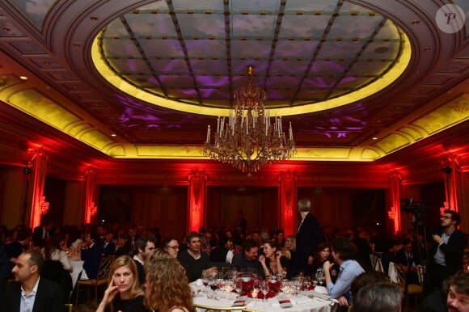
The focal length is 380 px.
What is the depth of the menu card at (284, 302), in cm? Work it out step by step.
Opposite edges: (278, 302), (292, 302)
Actual size: about 14.2 cm
Size in the image = 292 - 278 = 14 px
Distance from the camera = focal length * actual size / size in the image = 380 * 14.2 / 14 = 385.4 cm
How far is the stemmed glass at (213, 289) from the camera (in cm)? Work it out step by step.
Opposite edges: (213, 277), (213, 299)
Actual size: about 25.0 cm
Size in the image = 299 - 277 = 22 px
Distance from the camera = focal length * actual size / size in the image = 380 * 25.0 / 22 = 431.8 cm
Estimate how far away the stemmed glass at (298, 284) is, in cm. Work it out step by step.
Opposite edges: (297, 276), (297, 293)
Actual size: about 20.0 cm
Size in the image = 293 - 276 = 17 px
Distance from the camera = focal length * actual size / size in the image = 380 * 20.0 / 17 = 447.1 cm
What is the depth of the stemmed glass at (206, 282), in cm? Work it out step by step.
Opposite edges: (206, 271), (206, 292)
Actual size: about 25.3 cm
Size in the image = 292 - 271 = 21 px
Distance from the camera = focal length * actual size / size in the image = 380 * 25.3 / 21 = 457.8 cm
